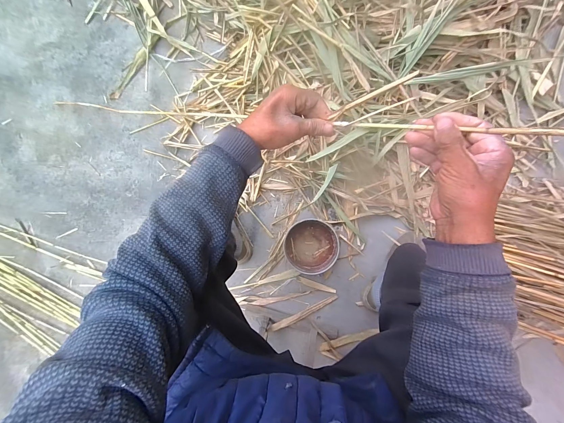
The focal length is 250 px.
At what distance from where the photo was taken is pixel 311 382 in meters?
0.278

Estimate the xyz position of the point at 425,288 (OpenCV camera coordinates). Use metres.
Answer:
(0.173, 0.093, 0.306)

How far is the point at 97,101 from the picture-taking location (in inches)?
33.96

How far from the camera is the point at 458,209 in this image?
0.880 feet

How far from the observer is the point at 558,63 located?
687 millimetres

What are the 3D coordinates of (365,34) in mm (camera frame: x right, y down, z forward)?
(201, -429, 617)

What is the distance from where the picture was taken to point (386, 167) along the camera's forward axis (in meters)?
0.762

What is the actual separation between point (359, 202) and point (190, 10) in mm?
798

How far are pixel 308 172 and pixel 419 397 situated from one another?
1.959 feet

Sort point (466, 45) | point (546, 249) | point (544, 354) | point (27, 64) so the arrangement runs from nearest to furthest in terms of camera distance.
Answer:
point (546, 249)
point (466, 45)
point (544, 354)
point (27, 64)

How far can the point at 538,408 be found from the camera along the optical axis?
713 mm

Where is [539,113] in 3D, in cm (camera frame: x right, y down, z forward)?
(70.1, -26.6, 69.3)

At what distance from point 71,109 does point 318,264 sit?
0.972 meters

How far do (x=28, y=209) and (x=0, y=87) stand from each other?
436 millimetres

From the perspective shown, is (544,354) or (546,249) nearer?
(546,249)

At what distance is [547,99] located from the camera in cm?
69.0

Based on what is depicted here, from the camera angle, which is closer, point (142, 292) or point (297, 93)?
point (142, 292)

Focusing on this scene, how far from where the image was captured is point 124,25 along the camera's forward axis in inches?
33.43

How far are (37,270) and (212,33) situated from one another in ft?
3.351

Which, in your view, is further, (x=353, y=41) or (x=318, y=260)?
(x=318, y=260)

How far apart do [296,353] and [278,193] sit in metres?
0.516

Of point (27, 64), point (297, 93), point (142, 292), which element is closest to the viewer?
point (142, 292)

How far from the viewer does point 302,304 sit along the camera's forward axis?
32.78 inches
